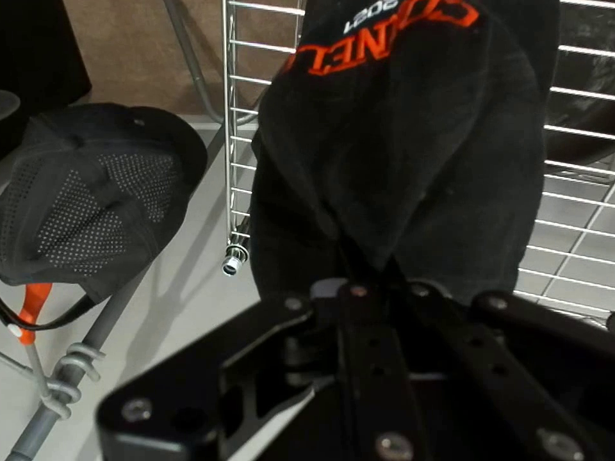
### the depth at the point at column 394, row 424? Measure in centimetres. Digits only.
7

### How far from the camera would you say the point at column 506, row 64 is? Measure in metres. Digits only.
0.18

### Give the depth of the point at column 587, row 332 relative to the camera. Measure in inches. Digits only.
4

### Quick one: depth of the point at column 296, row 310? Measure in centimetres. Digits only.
12

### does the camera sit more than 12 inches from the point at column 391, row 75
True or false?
False

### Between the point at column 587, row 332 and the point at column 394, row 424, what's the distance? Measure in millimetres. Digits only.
65

